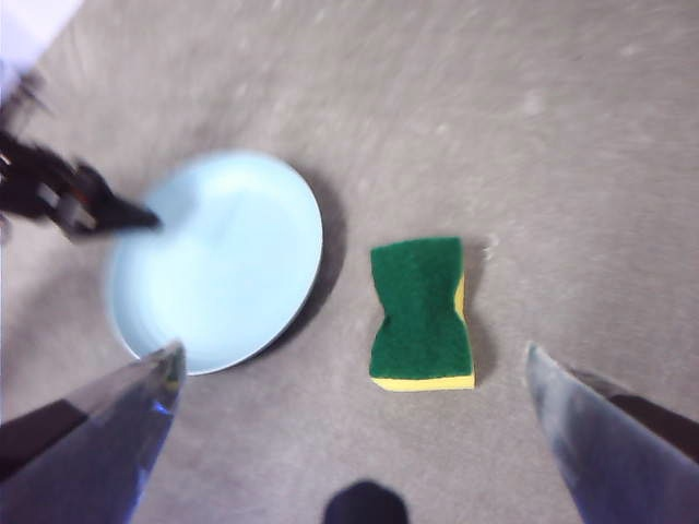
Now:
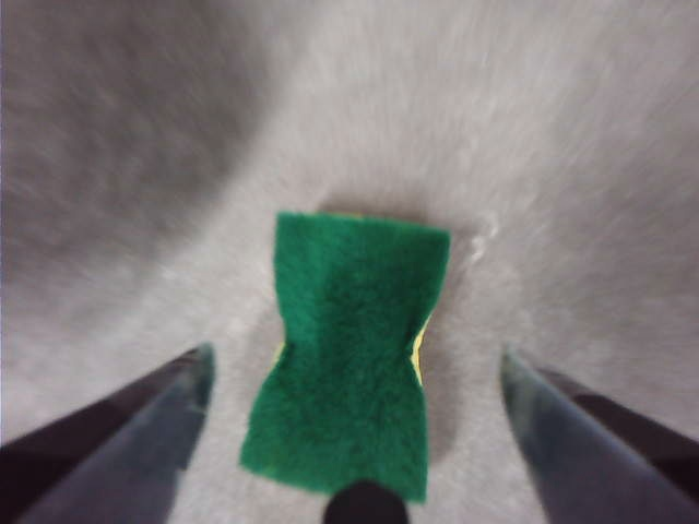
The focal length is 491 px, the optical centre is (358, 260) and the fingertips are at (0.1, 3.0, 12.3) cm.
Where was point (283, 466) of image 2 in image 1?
[393, 368]
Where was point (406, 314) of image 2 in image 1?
[445, 284]
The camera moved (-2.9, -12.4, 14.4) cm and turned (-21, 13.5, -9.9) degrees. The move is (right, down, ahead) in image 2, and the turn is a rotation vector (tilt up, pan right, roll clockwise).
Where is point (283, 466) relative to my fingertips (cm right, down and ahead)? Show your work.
Same point in image 1: (393, 368)
Lens distortion: small
Without the rotation = (393, 368) rotated by (21, -13.5, 9.9) degrees = (273, 180)
Parallax in y = 180 − 466 = -286 px
Pixels from centre = 180 − 260 = -80 px
Depth = (focal length × move down − pixels from centre × move ahead) ÷ parallax = (491 × (-12.4) − (-80) × 14.4) ÷ (-286) = (-6088.4 − (-1152)) ÷ (-286) = -4936.4 ÷ (-286) = 17.3 cm
Right of the camera = (x − centre x) × depth ÷ focal length = (283 − 358) × 17.3 ÷ 491 = -2.6 cm
Down from the camera = (y − centre y) × depth ÷ focal length = (466 − 260) × 17.3 ÷ 491 = 7.3 cm
From the fingertips = (right, down, depth) − fingertips = (-2.6, 7.3, 17.3) − (0.1, 3.0, 12.3) = (-2.7, 4.3, 5.0) cm
Between the fingers? no
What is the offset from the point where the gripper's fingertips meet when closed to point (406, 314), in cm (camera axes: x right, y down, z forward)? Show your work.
Same point in image 1: (445, 284)
Lens distortion: small
Without the rotation = (445, 284) rotated by (21, -13.5, 9.9) degrees = (340, 105)
Parallax in y = 105 − 314 = -209 px
Pixels from centre = 105 − 260 = -155 px
Depth = (focal length × move down − pixels from centre × move ahead) ÷ parallax = (491 × (-12.4) − (-155) × 14.4) ÷ (-209) = (-6088.4 − (-2232)) ÷ (-209) = -3856.4 ÷ (-209) = 18.5 cm
Right of the camera = (x − centre x) × depth ÷ focal length = (406 − 358) × 18.5 ÷ 491 = 1.8 cm
Down from the camera = (y − centre y) × depth ÷ focal length = (314 − 260) × 18.5 ÷ 491 = 2.0 cm
From the fingertips = (right, down, depth) − fingertips = (1.8, 2.0, 18.5) − (0.1, 3.0, 12.3) = (1.7, -1.0, 6.2) cm
Between the fingers? no
